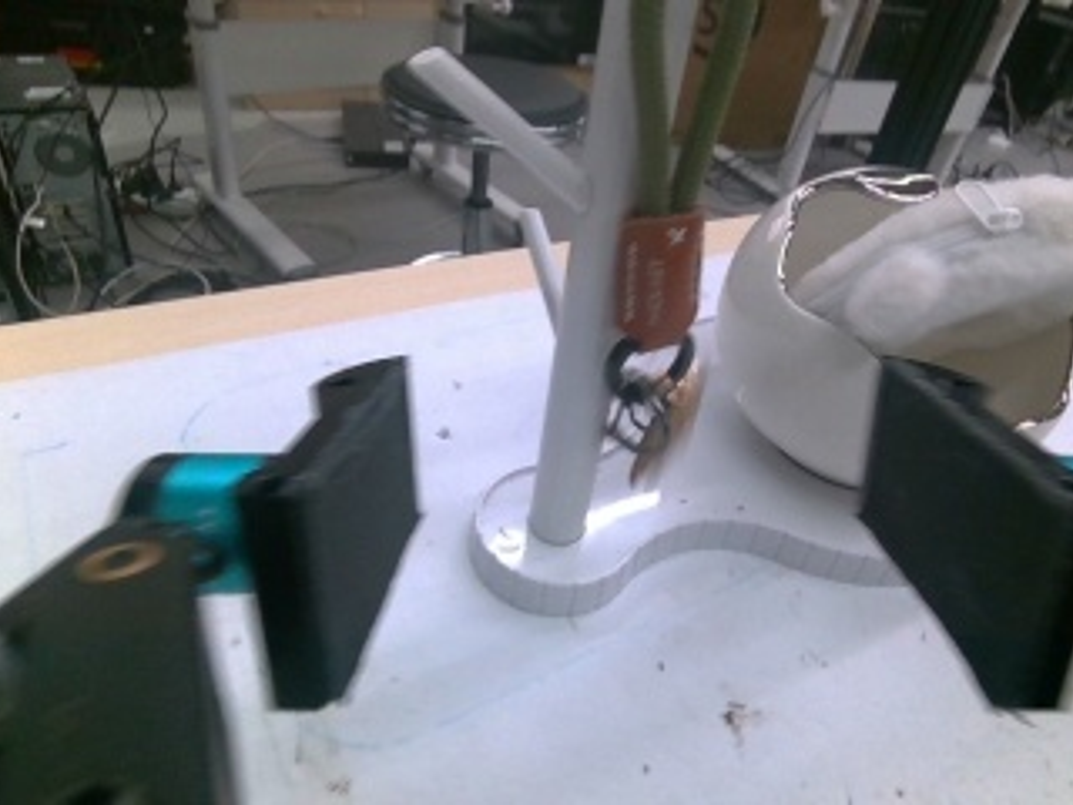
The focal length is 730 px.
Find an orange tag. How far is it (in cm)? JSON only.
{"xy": [662, 276], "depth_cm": 18.5}
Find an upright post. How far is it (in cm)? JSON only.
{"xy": [595, 337], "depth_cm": 20.3}
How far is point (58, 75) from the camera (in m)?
1.337
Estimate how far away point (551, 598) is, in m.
0.237
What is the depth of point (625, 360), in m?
0.207
